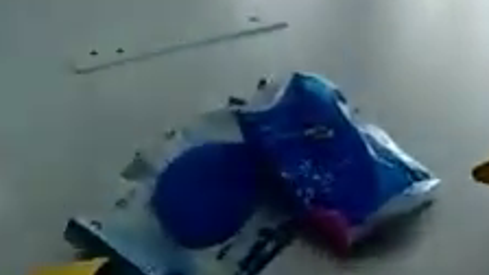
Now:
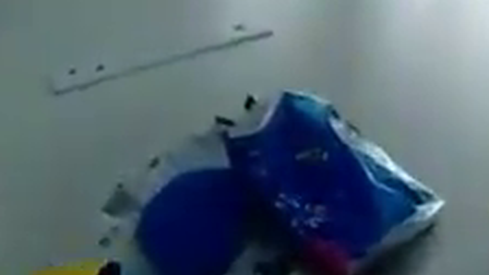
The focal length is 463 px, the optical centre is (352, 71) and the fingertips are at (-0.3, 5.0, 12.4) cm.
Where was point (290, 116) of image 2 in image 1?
[300, 96]
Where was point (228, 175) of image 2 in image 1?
[240, 148]
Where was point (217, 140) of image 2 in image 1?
[230, 118]
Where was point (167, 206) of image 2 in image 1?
[180, 174]
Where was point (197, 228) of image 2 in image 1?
[208, 194]
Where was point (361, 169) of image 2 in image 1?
[363, 145]
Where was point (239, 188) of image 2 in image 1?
[249, 160]
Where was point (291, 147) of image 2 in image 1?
[300, 123]
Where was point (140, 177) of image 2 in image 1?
[157, 147]
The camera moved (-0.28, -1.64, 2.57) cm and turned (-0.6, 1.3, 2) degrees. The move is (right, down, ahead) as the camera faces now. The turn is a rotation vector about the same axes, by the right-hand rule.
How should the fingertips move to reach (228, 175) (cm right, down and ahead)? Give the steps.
Match in image 1: (240, 148)
Lens distortion: too large to triangulate
Depth by eye: about 32.9 cm
Right of the camera: about -9.2 cm
Down from the camera: about 7.8 cm
Offset = (right, down, depth) - fingertips = (-9.2, 7.8, 32.9) - (-0.3, 5.0, 12.4) = (-8.9, 2.8, 20.5) cm
Between the fingers? no
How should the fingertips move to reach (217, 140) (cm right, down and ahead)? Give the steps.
Match in image 1: (230, 118)
Lens distortion: too large to triangulate
Depth by eye: about 36.7 cm
Right of the camera: about -11.1 cm
Down from the camera: about 5.7 cm
Offset = (right, down, depth) - fingertips = (-11.1, 5.7, 36.7) - (-0.3, 5.0, 12.4) = (-10.8, 0.7, 24.3) cm
Between the fingers? no
